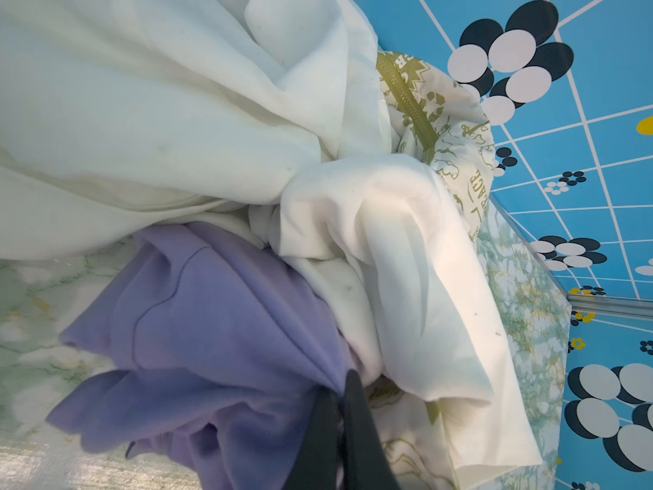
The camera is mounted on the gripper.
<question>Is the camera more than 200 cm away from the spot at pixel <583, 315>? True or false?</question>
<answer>False</answer>
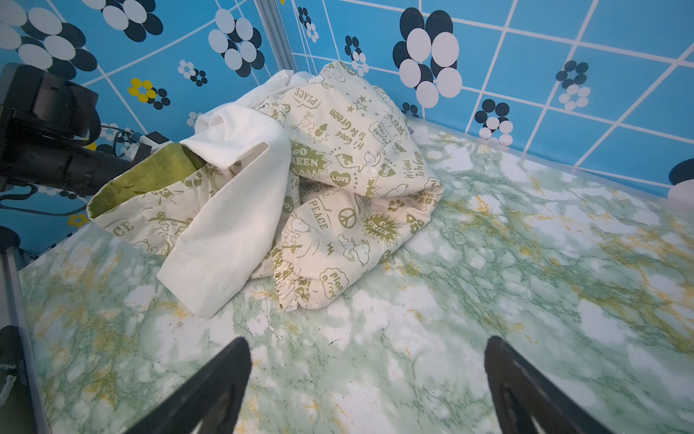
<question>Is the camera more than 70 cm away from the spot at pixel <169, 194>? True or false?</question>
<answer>False</answer>
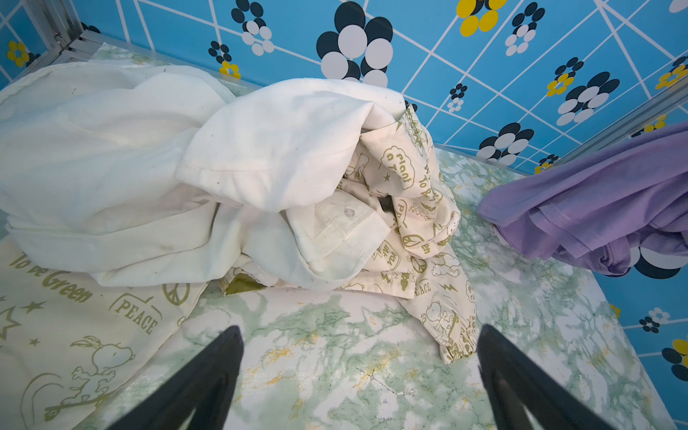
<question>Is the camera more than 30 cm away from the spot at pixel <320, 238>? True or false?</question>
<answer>False</answer>
